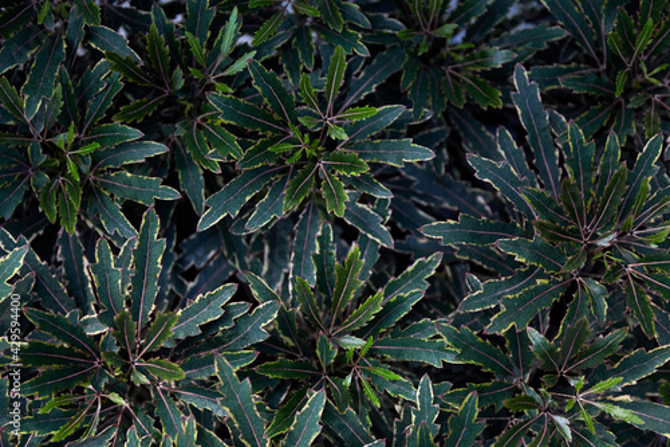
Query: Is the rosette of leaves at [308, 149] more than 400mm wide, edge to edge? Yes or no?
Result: No
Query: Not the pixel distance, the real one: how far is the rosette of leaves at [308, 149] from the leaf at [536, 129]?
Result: Approx. 229mm
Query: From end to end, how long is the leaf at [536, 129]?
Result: Approx. 136mm
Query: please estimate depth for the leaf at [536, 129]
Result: Approx. 799mm
